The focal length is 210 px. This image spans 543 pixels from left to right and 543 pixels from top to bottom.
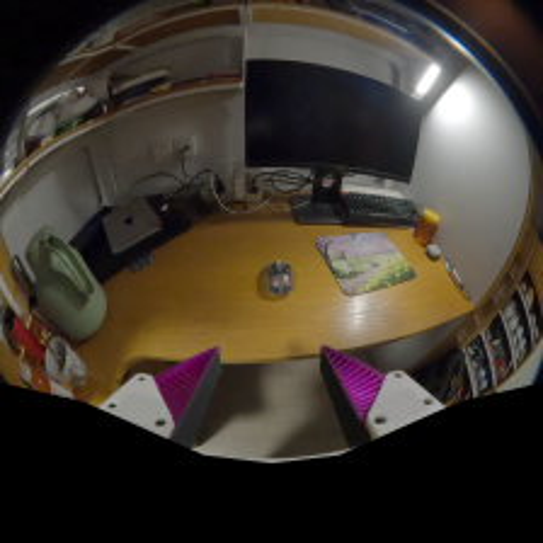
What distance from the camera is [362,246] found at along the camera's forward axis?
59.6cm

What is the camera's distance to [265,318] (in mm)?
423

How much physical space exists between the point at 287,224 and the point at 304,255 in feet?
0.50

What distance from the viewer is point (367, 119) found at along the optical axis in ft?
1.44

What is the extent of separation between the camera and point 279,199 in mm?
773

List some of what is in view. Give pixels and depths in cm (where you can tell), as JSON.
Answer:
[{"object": "small grey mouse", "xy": [277, 279], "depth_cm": 45.9}, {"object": "green bag", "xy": [66, 287]}, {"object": "laptop", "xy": [129, 231], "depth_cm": 54.1}, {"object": "pale patterned mouse mat", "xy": [369, 260], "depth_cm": 55.3}, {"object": "wooden desk", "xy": [207, 287], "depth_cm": 47.4}, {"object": "large dark monitor", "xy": [328, 122], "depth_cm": 45.3}]

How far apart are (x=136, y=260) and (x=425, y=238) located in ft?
3.10

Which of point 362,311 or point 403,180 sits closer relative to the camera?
point 362,311

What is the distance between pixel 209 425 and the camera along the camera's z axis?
35.31 inches

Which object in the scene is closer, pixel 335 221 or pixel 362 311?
pixel 362 311

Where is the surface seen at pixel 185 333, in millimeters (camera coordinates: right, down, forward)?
(-173, 125, 387)

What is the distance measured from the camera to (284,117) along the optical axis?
44.3cm

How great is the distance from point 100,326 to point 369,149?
0.87 m

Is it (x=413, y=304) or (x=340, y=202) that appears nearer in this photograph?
(x=413, y=304)

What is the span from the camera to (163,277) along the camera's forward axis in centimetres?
48.6

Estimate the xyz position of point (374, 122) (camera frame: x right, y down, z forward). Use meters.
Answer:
(0.297, -0.430, 0.443)

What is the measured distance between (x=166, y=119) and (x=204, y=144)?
0.20m

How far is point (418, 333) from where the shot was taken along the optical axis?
0.40 m
